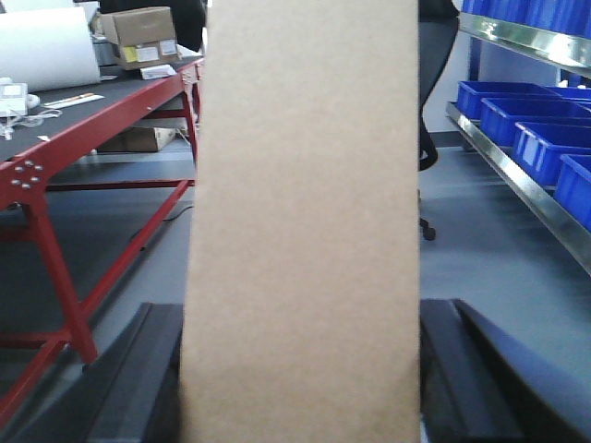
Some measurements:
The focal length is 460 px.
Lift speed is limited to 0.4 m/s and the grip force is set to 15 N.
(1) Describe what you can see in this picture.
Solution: A tall, plain tan object fills the middle of the view, with dark gripper fingers on either side of its lower part. Behind it is a room with a grey floor, a dark-topped table on a red frame to the left, and a metal rack or track with blue bins to the right. Boxes and a white roll sit on the table.
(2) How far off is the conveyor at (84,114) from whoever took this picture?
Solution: 1.62m
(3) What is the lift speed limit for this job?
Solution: 0.4 m/s
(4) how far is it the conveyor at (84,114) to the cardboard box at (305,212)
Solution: 1.73m
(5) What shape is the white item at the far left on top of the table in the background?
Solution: A cylinder, like a roll
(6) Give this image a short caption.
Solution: Tan object between gripper fingers in a work area
